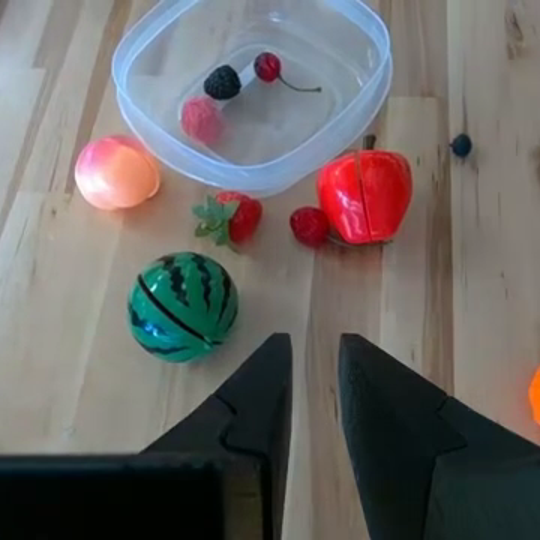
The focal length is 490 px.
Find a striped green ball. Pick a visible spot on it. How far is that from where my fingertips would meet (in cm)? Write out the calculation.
Where the fingertips would meet: at (324, 359), depth: about 11.0 cm
Striped green ball: at (183, 306), depth: about 25.0 cm
Ahead = object depth - fingertip depth = 25.0 - 11.0 = 14.0 cm
Right of the fingertips: about -6.0 cm
Down from the fingertips: about -0.3 cm
Total distance = sqrt(ahead^2 + right^2 + down^2) = sqrt(14.0^2 + (-6.0)^2 + (-0.3)^2) = 15.2 cm
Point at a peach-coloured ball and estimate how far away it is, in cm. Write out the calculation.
Location: (116, 171)
Edge pixels: (74, 172), (161, 172)
Size in the image = 161 - 74 = 87 px
Actual size: about 5.5 cm
Distance = focal length * actual size / size in the image = 490 * 5.5 / 87 = 31.0 cm
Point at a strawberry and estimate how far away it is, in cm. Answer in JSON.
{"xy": [233, 218], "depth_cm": 30.5}
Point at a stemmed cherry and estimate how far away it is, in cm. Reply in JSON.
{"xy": [269, 66], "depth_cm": 36.2}
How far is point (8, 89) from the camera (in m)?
0.394
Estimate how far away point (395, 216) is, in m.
0.288
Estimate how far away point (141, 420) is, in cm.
28.6
